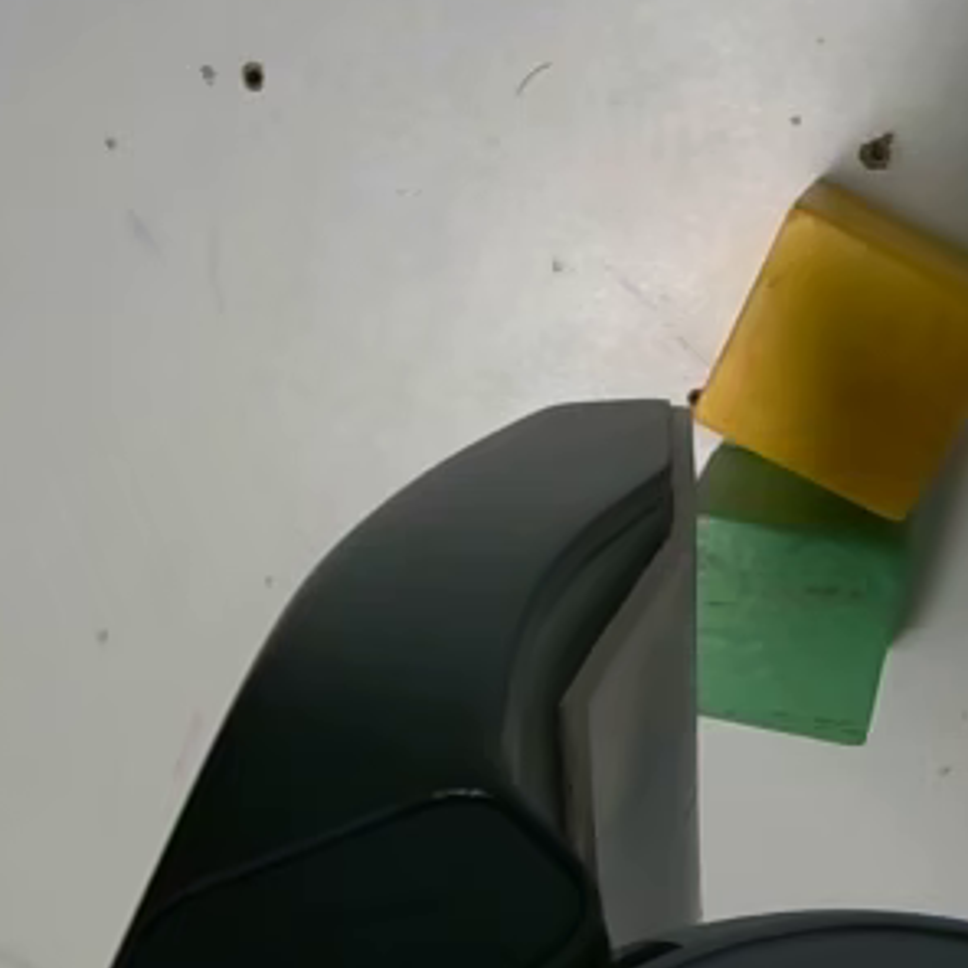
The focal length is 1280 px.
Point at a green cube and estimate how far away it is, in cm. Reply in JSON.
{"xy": [796, 626], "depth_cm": 23.0}
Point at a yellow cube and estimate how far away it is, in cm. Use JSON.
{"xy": [861, 348], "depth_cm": 21.1}
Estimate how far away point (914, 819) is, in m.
0.283
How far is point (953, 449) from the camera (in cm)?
25.2
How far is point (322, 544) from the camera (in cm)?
28.7
